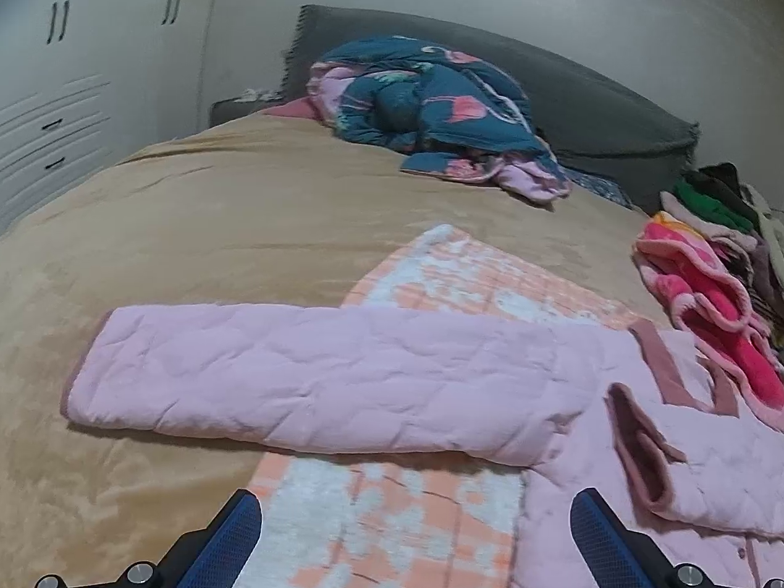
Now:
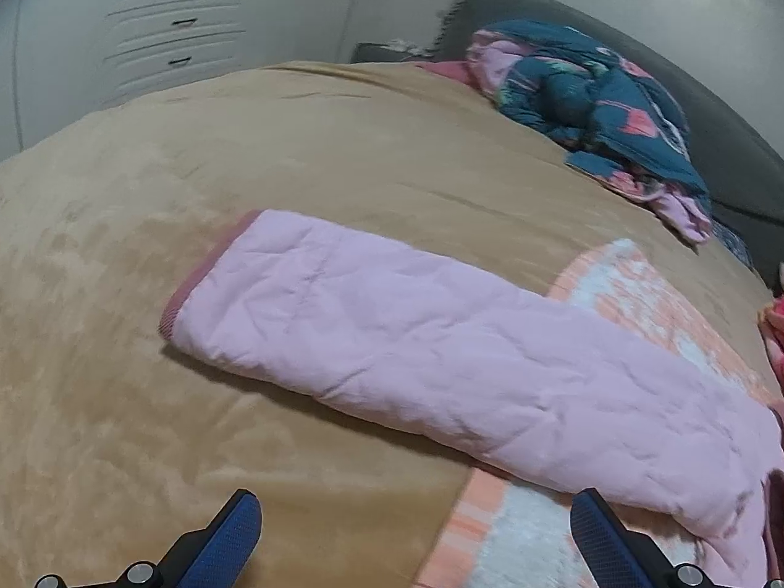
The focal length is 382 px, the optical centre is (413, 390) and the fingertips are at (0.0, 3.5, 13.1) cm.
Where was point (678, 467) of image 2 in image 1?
[450, 409]
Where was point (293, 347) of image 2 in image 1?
[134, 401]
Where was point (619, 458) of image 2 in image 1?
[375, 416]
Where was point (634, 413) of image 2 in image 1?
[397, 377]
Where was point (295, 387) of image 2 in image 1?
[140, 426]
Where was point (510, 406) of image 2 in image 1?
[273, 400]
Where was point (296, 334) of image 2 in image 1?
[136, 392]
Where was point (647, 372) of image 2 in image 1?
[426, 339]
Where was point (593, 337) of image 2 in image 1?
[368, 327]
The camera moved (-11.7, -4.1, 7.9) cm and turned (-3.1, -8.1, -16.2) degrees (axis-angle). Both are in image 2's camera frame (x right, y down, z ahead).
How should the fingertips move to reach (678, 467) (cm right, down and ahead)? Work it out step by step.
In image 1: (450, 409)
Lens distortion: too large to triangulate
Estimated depth ≈ 21.4 cm
Right of the camera ≈ 18.4 cm
Down from the camera ≈ 5.4 cm
Offset = (right, down, depth) − fingertips = (18.4, 5.4, 21.4) − (0.0, 3.5, 13.1) = (18.4, 1.9, 8.3) cm
Between the fingers? no
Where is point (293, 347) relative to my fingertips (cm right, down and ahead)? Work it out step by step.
In image 1: (134, 401)
Lens distortion: too large to triangulate
Estimated depth ≈ 20.1 cm
Right of the camera ≈ -6.6 cm
Down from the camera ≈ -2.3 cm
Offset = (right, down, depth) − fingertips = (-6.6, -2.3, 20.1) − (0.0, 3.5, 13.1) = (-6.6, -5.8, 7.0) cm
Between the fingers? no
